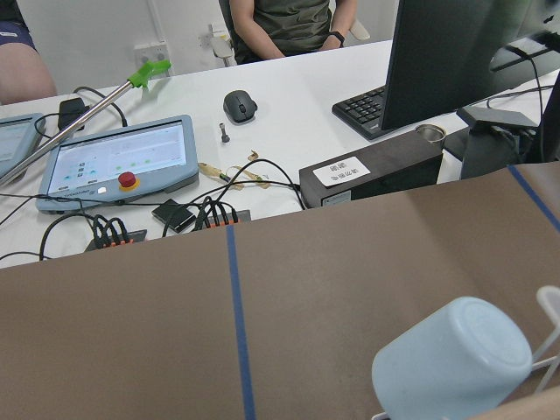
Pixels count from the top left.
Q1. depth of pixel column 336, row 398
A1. 37.5 cm.

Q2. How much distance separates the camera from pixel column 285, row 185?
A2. 74.2 cm.

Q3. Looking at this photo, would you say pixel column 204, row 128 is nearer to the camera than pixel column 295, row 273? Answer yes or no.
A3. No.

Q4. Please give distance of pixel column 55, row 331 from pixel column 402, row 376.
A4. 38.1 cm.

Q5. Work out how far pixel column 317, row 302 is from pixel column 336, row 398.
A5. 10.3 cm.

